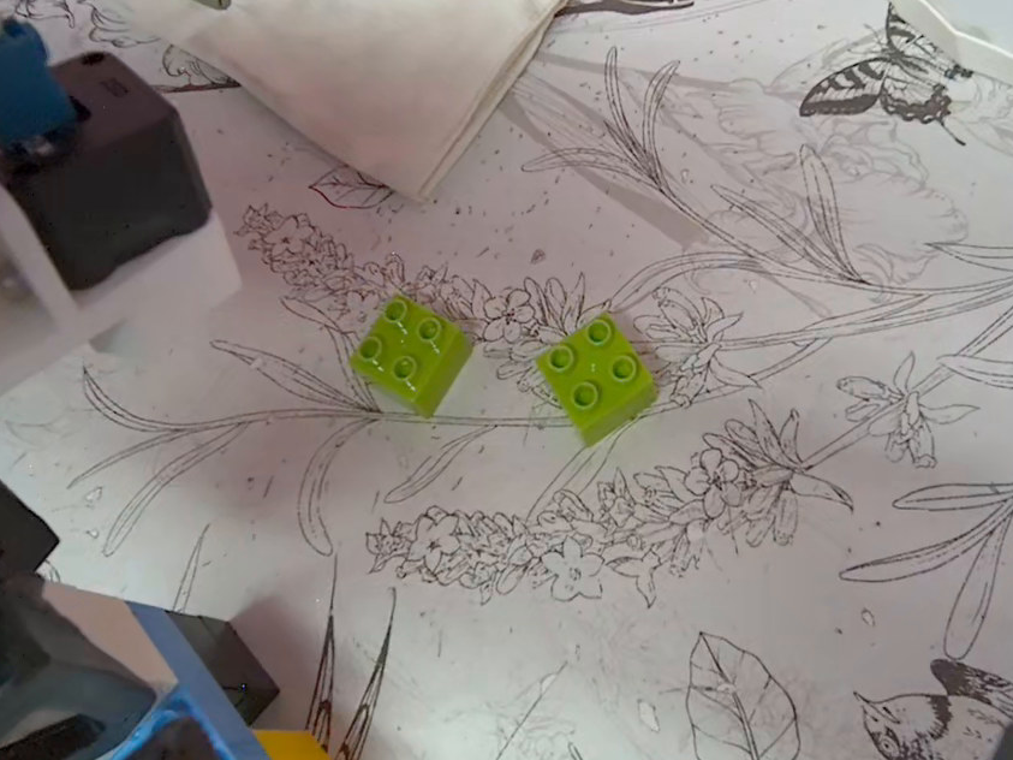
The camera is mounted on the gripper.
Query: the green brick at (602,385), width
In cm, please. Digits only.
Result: 3.1
